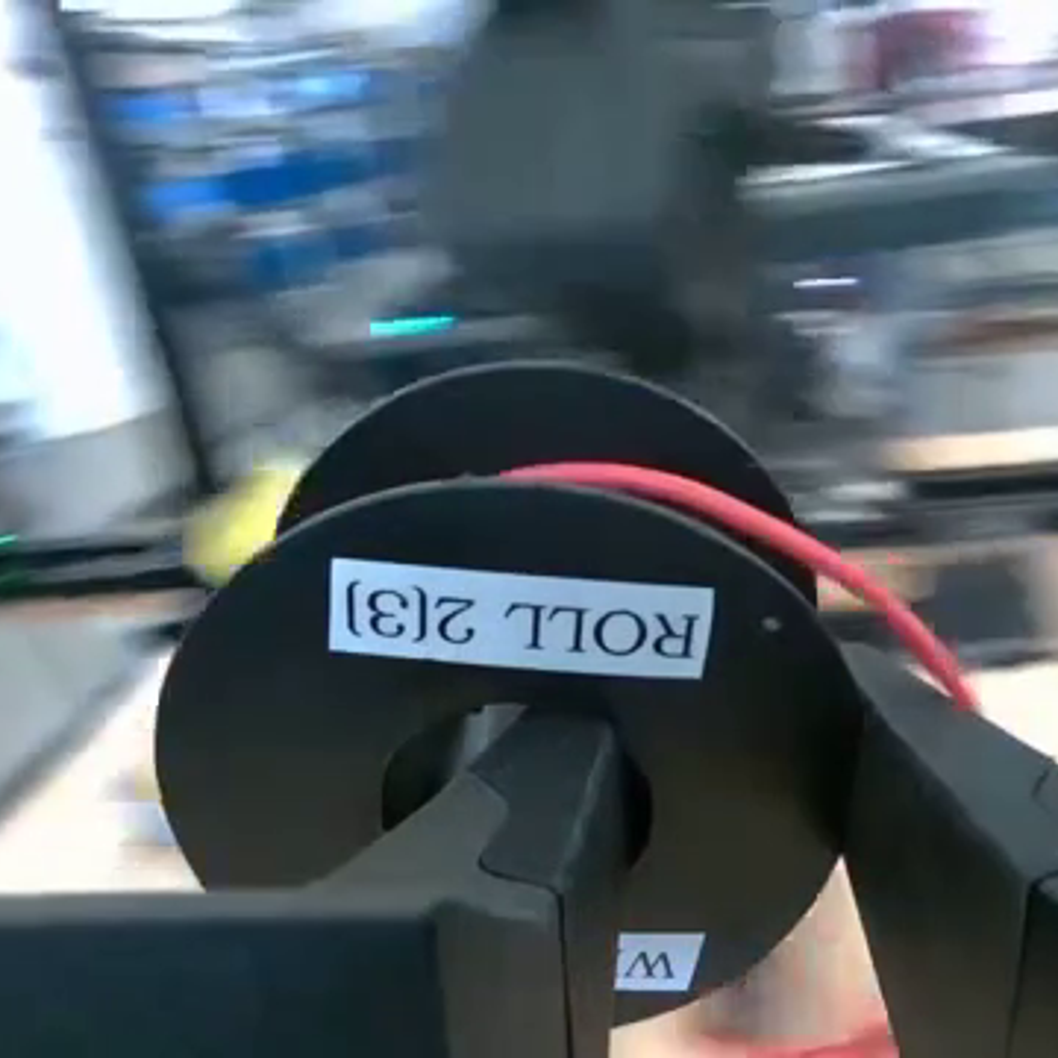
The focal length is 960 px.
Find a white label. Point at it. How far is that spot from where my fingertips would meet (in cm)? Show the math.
Where the fingertips would meet: pixel (738, 690), depth ≈ 10.9 cm
White label: pixel (412, 612), depth ≈ 8.7 cm
Ahead = object depth − fingertip depth = 8.7 − 10.9 = -2.2 cm
Right of the fingertips ≈ -3.2 cm
Down from the fingertips ≈ -1.1 cm
Total distance = √(ahead² + right² + down²) = √((-2.2)² + (-3.2)² + (-1.1)²) = 4.0 cm
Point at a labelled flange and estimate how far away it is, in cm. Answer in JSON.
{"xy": [289, 715], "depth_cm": 9.1}
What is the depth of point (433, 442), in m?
0.108
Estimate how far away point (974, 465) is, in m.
0.664
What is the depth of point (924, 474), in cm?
65.4
